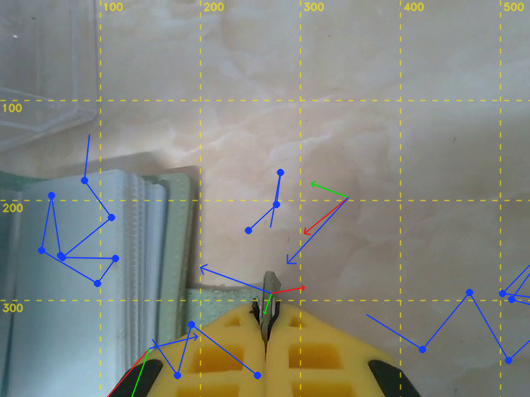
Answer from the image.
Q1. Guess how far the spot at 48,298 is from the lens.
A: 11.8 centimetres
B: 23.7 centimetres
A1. A

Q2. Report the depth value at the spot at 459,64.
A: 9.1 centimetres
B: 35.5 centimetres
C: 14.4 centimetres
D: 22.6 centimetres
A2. A

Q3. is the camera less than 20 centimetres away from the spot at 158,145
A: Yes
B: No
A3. A

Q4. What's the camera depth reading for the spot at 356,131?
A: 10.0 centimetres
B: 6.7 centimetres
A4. A

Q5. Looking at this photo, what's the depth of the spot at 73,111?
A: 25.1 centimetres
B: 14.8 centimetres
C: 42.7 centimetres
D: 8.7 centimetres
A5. B

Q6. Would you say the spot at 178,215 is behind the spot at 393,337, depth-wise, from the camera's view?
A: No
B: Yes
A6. B

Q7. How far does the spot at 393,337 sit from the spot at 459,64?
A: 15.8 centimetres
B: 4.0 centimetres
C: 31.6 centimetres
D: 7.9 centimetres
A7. D

